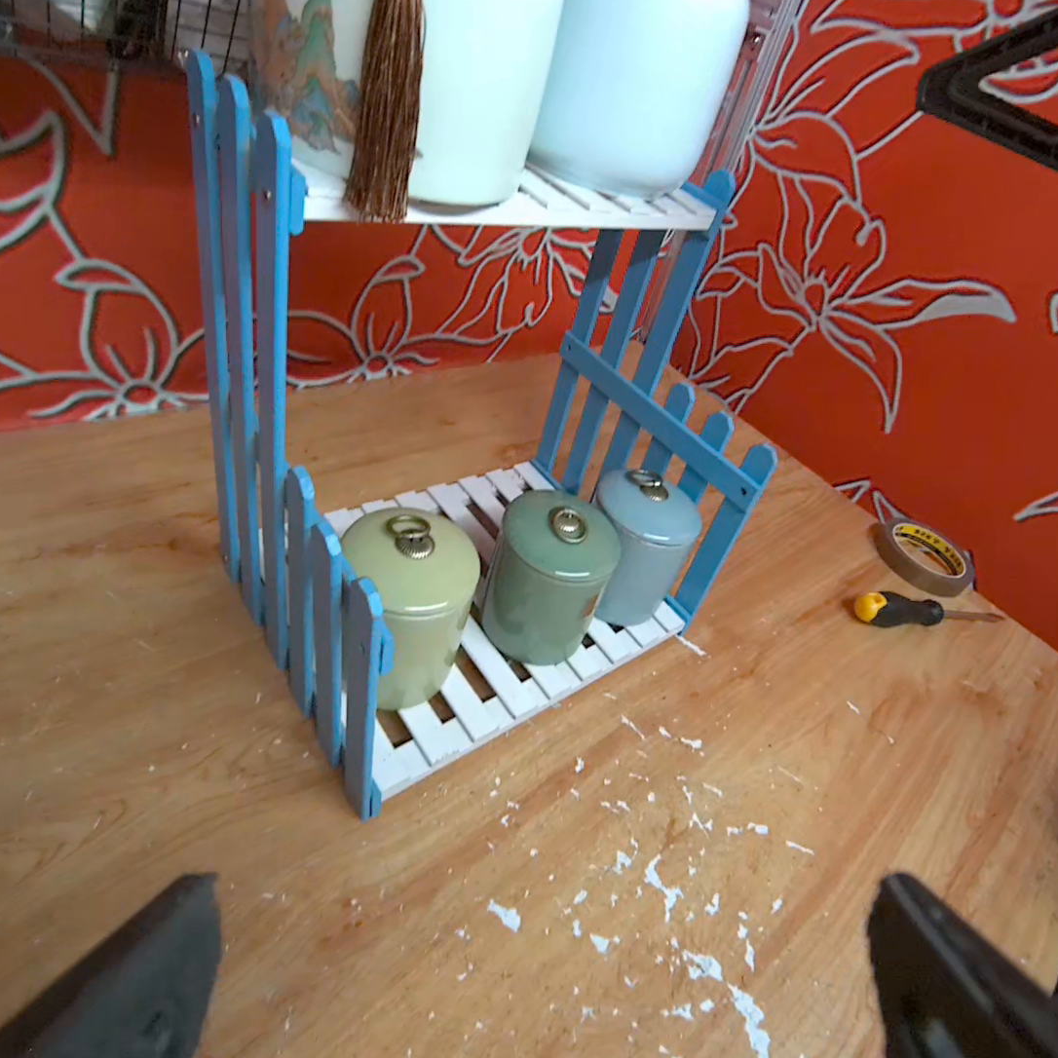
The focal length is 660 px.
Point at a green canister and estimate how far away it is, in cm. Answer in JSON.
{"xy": [555, 561], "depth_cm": 40.3}
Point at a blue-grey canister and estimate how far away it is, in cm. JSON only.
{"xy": [653, 512], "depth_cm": 45.6}
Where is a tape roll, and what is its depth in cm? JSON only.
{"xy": [919, 553], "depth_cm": 73.2}
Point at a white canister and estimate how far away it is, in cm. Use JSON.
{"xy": [653, 29], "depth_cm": 30.5}
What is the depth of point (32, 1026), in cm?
6.7
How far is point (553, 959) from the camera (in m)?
0.339
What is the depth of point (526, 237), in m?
0.760
